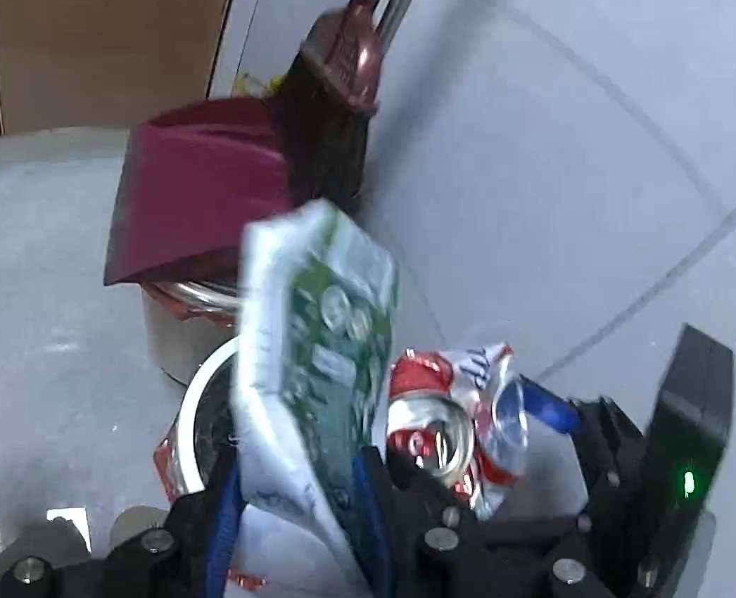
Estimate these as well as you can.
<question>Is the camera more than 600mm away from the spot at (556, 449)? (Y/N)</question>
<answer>N</answer>
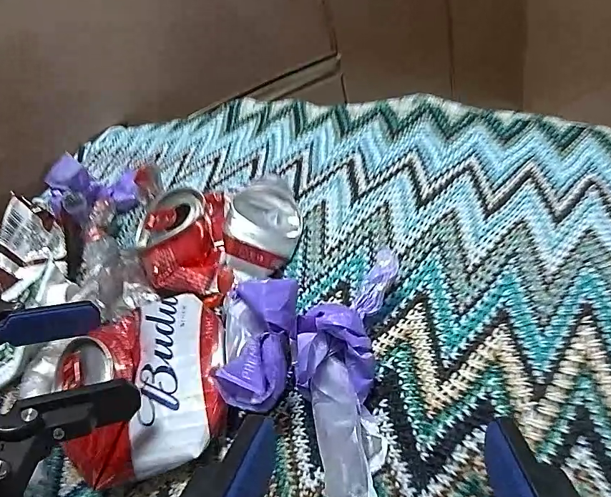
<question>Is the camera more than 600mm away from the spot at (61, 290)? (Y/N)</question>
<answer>N</answer>
